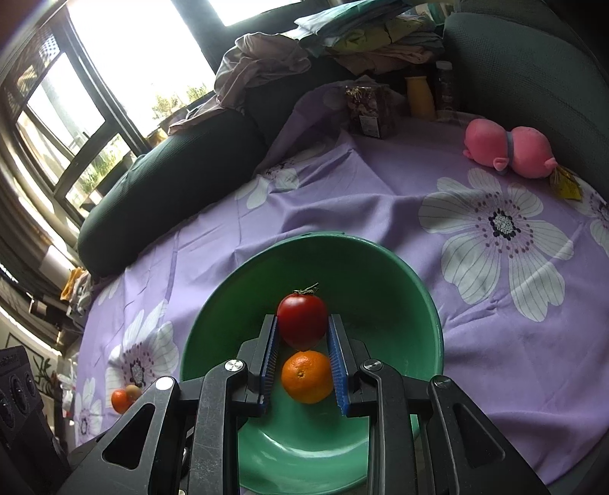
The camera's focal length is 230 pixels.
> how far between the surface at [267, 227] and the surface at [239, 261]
About 74mm.
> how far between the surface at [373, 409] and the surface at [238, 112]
About 619mm.
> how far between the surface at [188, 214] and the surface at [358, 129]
About 469mm.
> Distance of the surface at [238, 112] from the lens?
That's 483mm.
